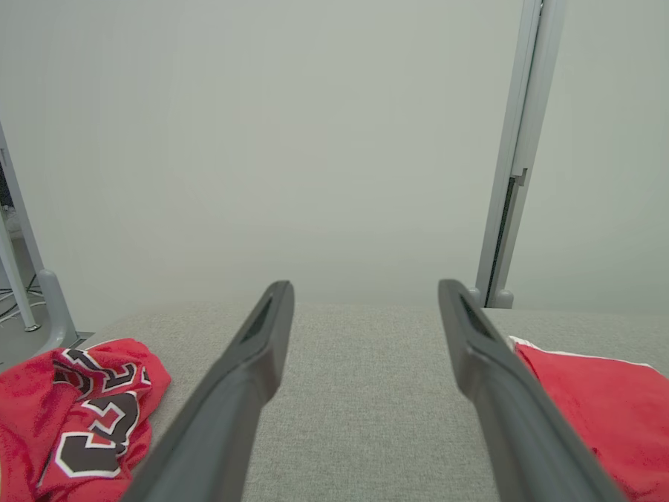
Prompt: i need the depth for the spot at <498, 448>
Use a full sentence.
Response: From the viewpoint of this photo, the spot at <498, 448> is 0.063 metres away.

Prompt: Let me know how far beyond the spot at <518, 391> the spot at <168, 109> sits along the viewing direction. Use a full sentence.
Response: Behind the spot at <518, 391>, at a greater camera distance, sits the spot at <168, 109>, by 0.651 metres.

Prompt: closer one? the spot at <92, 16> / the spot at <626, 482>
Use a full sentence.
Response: Comparing the spot at <92, 16> and the spot at <626, 482>, the smaller distance from the camera belongs to the spot at <626, 482>.

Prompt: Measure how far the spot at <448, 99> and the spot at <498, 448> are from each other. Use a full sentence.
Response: The spot at <448, 99> and the spot at <498, 448> sit about 0.686 metres from each other.

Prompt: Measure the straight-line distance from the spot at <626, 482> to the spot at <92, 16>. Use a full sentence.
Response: The straight-line distance between the spot at <626, 482> and the spot at <92, 16> is 0.921 metres.

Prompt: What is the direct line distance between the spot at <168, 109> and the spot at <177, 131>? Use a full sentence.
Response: The spot at <168, 109> and the spot at <177, 131> are 0.041 metres apart.

